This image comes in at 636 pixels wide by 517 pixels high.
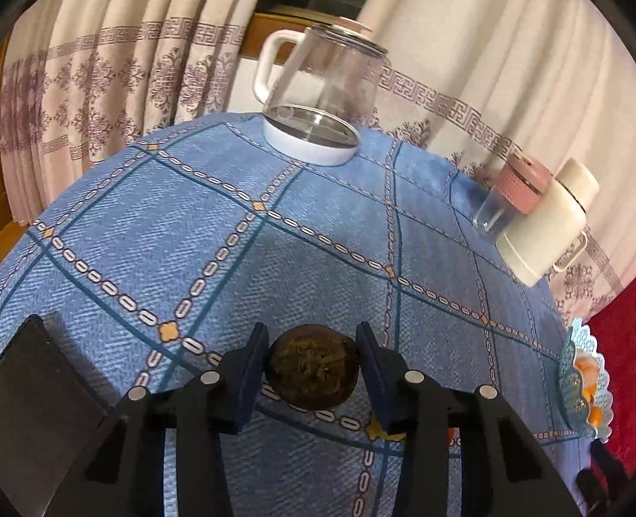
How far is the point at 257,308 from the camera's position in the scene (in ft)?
0.48

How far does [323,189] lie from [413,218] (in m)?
0.12

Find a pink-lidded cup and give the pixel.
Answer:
[514,193]

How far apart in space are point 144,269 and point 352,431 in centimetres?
15.4

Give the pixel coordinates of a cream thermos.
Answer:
(551, 226)

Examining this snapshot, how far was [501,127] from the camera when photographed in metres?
0.40

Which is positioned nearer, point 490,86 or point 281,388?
point 281,388

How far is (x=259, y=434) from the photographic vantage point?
3.92 inches

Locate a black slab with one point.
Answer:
[29, 404]

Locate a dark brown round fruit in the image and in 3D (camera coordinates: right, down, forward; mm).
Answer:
(313, 371), at (-2, 47, 99)

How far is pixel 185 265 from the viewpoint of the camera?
0.474 ft

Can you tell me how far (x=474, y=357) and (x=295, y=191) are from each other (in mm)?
233

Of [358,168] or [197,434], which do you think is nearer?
[197,434]

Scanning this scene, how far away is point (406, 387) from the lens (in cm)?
7.2

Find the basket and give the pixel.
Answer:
[572, 384]

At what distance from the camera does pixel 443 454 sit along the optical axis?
4.3cm

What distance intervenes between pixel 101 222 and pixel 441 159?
0.51 metres

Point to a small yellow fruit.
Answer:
(395, 437)

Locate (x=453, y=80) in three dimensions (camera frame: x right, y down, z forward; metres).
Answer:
(0.268, -0.352, 0.357)

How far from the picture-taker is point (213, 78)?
0.42 metres

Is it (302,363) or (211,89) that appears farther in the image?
(211,89)

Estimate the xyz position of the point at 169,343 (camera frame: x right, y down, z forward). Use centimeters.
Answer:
(-7.7, 4.4, 11.1)

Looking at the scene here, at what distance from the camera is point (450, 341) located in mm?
186
